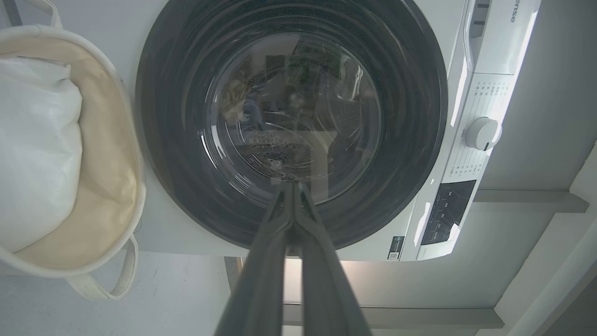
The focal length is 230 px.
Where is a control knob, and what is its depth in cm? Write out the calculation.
Pixel: (482, 133)
Edges: (476, 149), (484, 116)
Size in pixels = √((484 − 476)² + (149 − 116)²) = 34 px
Physical size ≈ 6.1 cm
Depth = focal length × physical size ÷ size in pixels = 230 × 6.1 ÷ 34 = 41.3 cm
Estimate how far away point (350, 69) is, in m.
0.37
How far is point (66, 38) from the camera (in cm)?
31.0
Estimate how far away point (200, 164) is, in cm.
41.6
